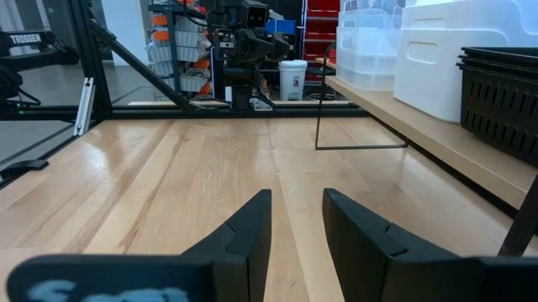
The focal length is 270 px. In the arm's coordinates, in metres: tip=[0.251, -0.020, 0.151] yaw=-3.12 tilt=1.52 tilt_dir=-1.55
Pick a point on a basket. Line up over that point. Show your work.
Basket: pixel (499, 89)
Where the gripper would land: below the picture
Offset right in the picture ≈ 0.156 m
Offset up in the picture ≈ 0.106 m
Picture right, in the arm's axes = (cos(yaw), sin(yaw)) = (cos(-3.12), sin(-3.12)) = (-1.000, -0.022)
Picture up, in the arm's axes = (-sin(yaw), cos(yaw)) = (0.022, -1.000)
Move = offset right × picture right + offset up × picture up = 0.156 × (-1.000, -0.022) + 0.106 × (0.022, -1.000) = (-0.154, -0.109) m
New position = tip + move = (0.251, -0.020) + (-0.154, -0.109) = (0.097, -0.129) m
Distance to move = √((-0.154)² + (-0.109)²) = 0.189 m
Lined up before the move (within 0.02 m)? 0.189 ≥ 0.02, so no
